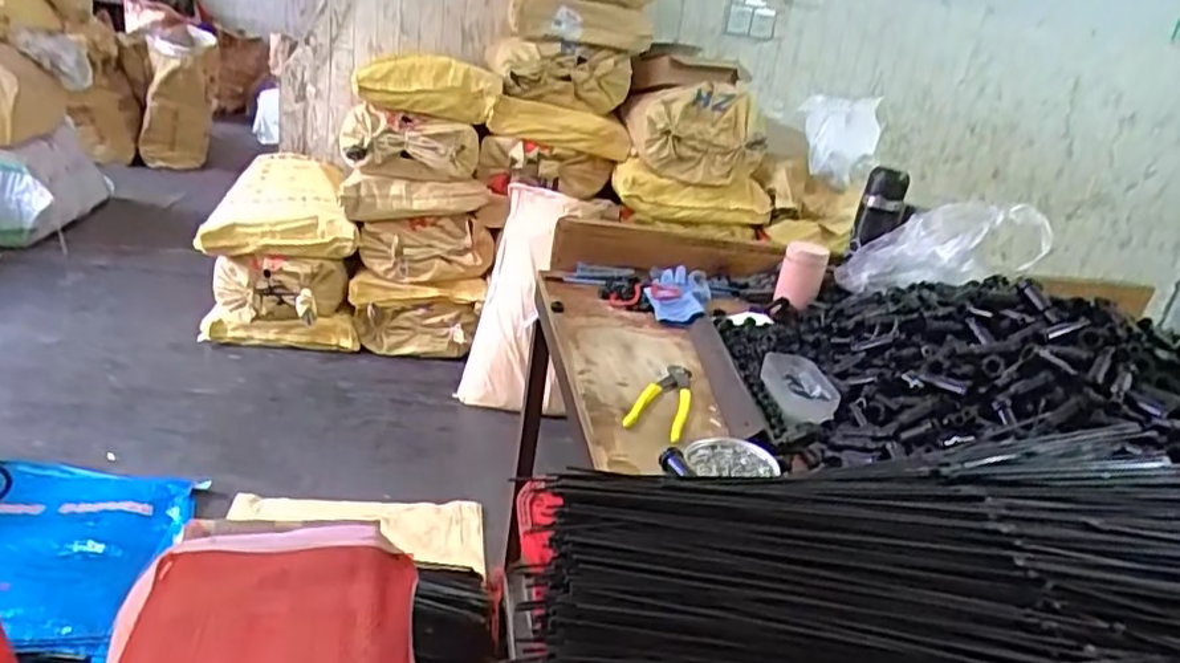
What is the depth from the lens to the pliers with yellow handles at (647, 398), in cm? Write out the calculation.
Edges: (691, 373), (669, 441)
Actual span parallel to the image plane ≈ 8.1 cm
Apparent span = √((691 - 669)² + (441 - 373)²) = 71 px
Focal length ≈ 770 px
Distance = focal length × actual span / apparent span = 770 × 8.1 / 71 = 87.8 cm
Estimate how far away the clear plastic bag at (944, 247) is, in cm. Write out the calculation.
Edges: (834, 271), (1053, 231)
Actual span parallel to the image plane ≈ 32.1 cm
Apparent span = √((1053 - 834)² + (271 - 231)²) = 223 px
Distance = focal length × actual span / apparent span = 770 × 32.1 / 223 = 110.8 cm
